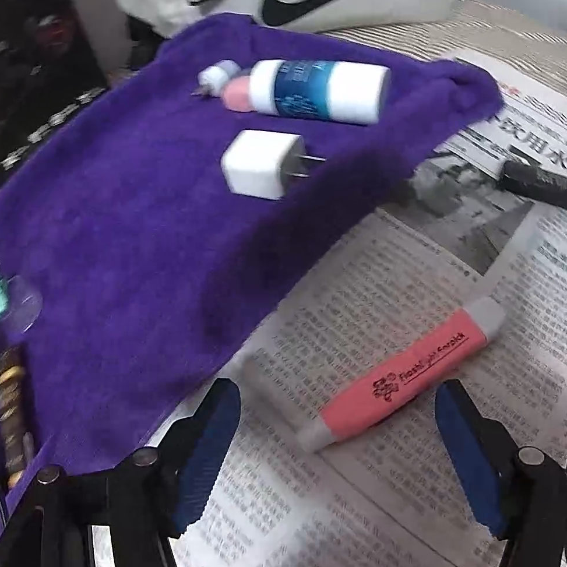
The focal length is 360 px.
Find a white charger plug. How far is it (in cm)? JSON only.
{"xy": [262, 172], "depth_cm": 14.8}
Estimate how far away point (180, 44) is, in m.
0.224
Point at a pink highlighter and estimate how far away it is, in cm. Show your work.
Location: (402, 372)
Edges: (389, 357), (416, 396)
Span in the image = √((416 - 389)² + (396 - 357)²) = 47 px
True span ≈ 1.7 cm
Distance from the camera = focal length × true span / span in the image = 360 × 1.7 / 47 = 13.0 cm
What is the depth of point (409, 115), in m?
0.147
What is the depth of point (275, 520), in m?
0.107
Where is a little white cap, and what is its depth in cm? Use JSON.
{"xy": [215, 78], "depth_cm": 20.8}
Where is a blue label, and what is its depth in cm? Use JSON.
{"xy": [317, 91], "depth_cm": 16.9}
